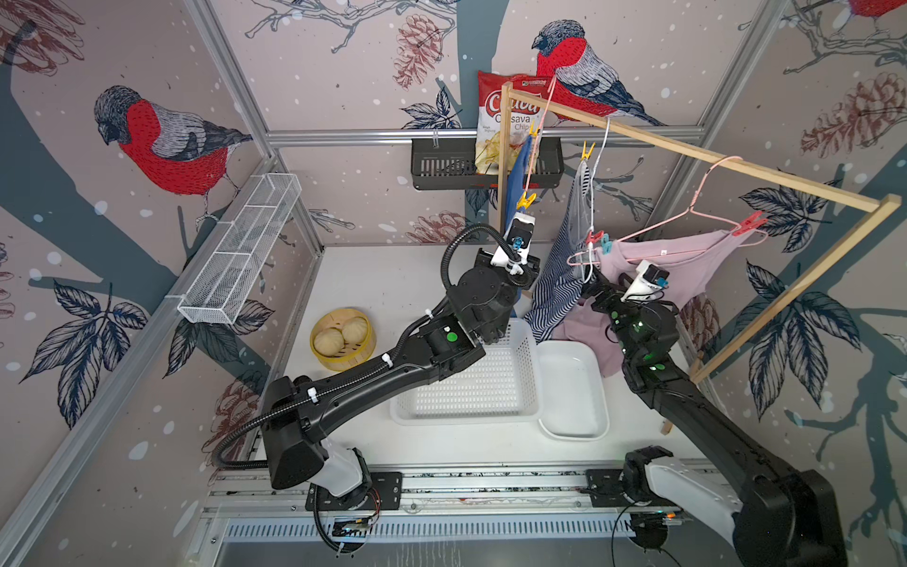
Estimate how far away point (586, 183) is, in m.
0.86
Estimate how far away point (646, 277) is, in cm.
65.7
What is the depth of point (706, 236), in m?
0.69
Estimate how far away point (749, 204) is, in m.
0.82
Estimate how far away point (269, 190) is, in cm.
93.4
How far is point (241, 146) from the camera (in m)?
0.88
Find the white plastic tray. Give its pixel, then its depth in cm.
(569, 399), 88.2 cm
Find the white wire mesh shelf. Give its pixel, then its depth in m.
(215, 295), 0.708 m
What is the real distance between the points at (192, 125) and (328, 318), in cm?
54.5
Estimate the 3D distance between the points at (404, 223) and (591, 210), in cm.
73.1
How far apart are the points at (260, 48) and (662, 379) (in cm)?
108.2
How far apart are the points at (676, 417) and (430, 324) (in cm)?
41.8
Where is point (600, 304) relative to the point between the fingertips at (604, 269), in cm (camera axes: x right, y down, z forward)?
-3.9, 7.3, -7.2
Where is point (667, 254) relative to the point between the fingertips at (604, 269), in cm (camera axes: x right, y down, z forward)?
9.9, -2.9, -6.9
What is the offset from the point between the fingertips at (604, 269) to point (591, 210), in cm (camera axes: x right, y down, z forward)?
-6.9, -11.5, -10.5
